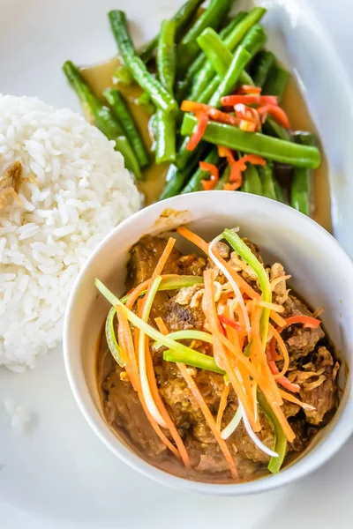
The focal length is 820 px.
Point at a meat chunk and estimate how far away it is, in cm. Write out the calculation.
Location: (130, 414)
Edge pixels: (107, 377), (155, 455)
Size in pixels = √((155 - 107)² + (455 - 377)²) = 92 px
Physical size ≈ 3.4 cm
Depth = focal length × physical size / size in pixels = 820 × 3.4 / 92 = 30.3 cm
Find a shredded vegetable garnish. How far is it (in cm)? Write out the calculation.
Location: (225, 346)
Edge pixels: (167, 245), (273, 470)
Size in pixels = √((273 - 167)² + (470 - 245)²) = 249 px
Physical size ≈ 8.6 cm
Depth = focal length × physical size / size in pixels = 820 × 8.6 / 249 = 28.3 cm
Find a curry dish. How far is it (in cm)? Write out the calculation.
Location: (210, 370)
Edge pixels: (145, 236), (277, 471)
Size in pixels = √((277 - 145)² + (471 - 236)²) = 270 px
Physical size ≈ 9.6 cm
Depth = focal length × physical size / size in pixels = 820 × 9.6 / 270 = 29.2 cm
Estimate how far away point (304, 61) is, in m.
0.404
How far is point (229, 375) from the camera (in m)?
0.273
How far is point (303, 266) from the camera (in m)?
0.314
